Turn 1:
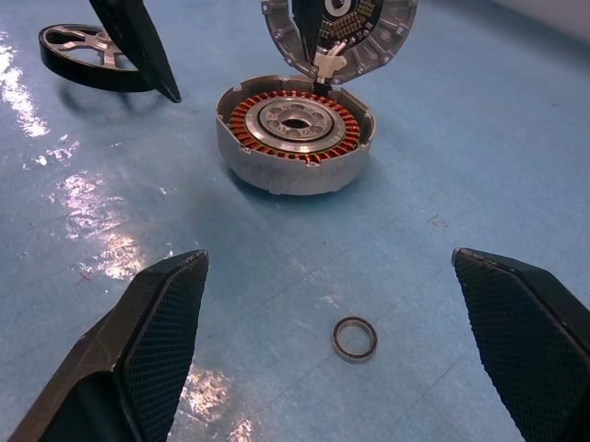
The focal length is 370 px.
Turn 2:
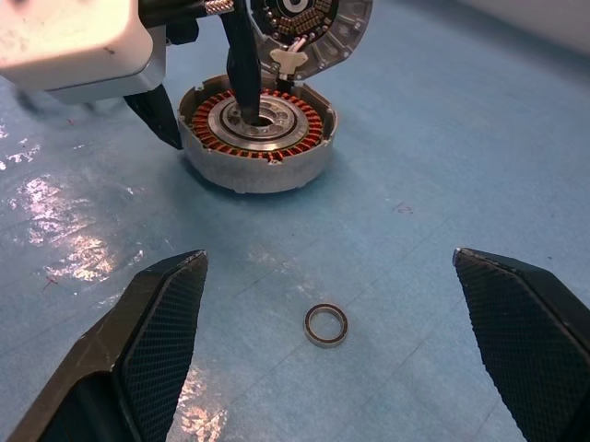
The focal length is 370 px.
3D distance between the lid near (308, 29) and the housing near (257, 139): 8.8 cm
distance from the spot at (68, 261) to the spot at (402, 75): 32.0 cm
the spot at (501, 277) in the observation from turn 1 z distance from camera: 7.9 cm
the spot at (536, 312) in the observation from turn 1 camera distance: 6.9 cm
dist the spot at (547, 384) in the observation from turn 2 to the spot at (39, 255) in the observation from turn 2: 21.0 cm
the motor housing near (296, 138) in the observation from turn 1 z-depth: 21.4 cm
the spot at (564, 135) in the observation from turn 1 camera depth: 29.9 cm
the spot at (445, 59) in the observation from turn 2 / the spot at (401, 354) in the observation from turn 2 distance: 33.6 cm
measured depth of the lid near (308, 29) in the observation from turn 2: 24.3 cm
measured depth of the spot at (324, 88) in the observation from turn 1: 25.2 cm
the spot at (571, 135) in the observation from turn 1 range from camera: 30.0 cm
